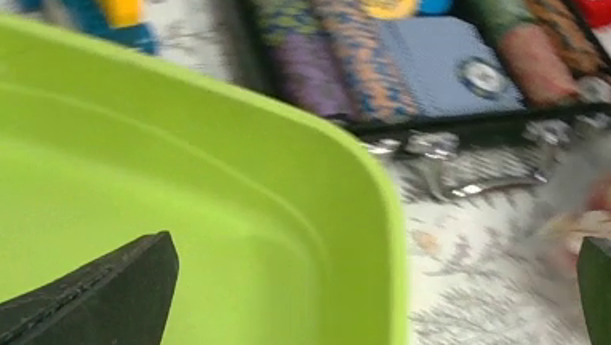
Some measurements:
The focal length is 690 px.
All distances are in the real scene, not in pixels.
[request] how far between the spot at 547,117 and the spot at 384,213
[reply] 19.5 cm
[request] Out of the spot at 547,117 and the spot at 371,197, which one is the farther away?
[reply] the spot at 547,117
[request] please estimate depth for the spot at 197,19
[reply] 49.6 cm
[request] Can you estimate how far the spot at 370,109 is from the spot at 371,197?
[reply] 9.4 cm
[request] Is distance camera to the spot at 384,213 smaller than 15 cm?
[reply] nope
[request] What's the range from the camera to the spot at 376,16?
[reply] 51.4 cm
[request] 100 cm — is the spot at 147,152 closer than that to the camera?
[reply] yep
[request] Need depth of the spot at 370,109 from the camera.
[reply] 42.8 cm
